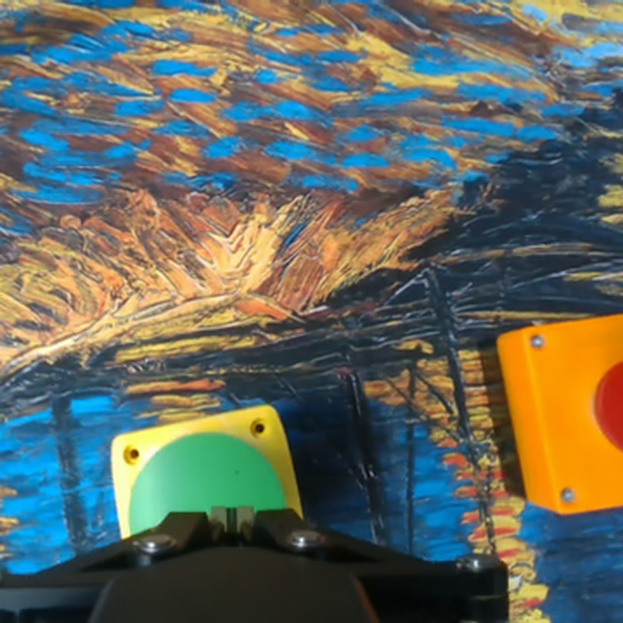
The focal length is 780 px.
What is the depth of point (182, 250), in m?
0.40
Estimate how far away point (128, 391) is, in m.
0.39
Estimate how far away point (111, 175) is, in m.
0.40
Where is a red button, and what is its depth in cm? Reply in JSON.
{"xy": [613, 412], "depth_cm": 30.3}
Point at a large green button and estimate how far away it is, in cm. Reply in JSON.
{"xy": [205, 471], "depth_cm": 29.6}
